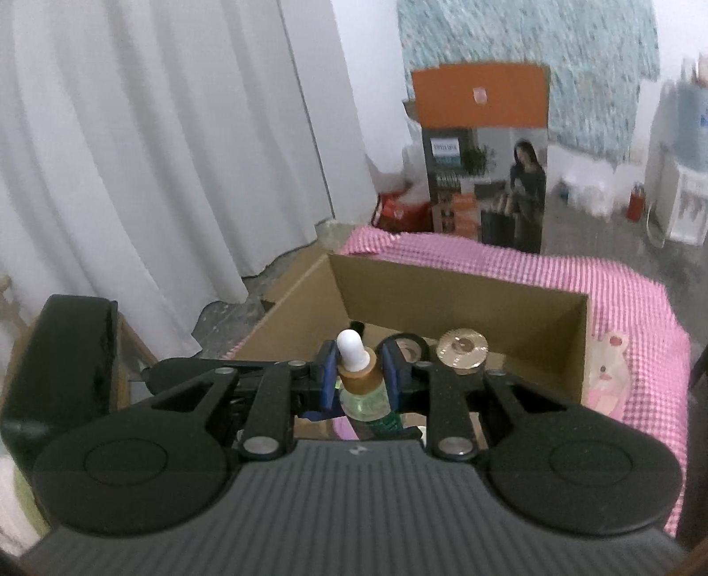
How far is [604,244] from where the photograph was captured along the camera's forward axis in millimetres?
1155

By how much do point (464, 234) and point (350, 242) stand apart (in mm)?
787

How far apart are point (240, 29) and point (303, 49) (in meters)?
0.336

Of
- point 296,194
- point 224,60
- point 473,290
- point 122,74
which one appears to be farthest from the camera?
point 296,194

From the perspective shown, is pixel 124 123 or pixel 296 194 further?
pixel 296 194

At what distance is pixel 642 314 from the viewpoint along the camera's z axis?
0.345m

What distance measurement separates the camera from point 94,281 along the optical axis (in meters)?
0.839

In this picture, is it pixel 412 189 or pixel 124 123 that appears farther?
pixel 412 189

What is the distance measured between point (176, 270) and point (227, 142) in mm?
543

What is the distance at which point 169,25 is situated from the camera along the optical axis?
2.636 feet

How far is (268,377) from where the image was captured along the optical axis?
3.39 inches

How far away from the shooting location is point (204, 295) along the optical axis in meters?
1.295

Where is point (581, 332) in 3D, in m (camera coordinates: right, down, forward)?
(0.217, 0.061, 0.270)

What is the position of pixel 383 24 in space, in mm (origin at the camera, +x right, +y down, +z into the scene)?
(122, -1292, 1387)

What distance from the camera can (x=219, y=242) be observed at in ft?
4.100

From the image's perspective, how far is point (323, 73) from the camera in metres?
1.321

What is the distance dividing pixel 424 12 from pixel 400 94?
20.42 inches

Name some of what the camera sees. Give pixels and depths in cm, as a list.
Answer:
- white rubber bulb (351, 348): 12.7 cm
- pink checked cloth (575, 278): 44.0 cm
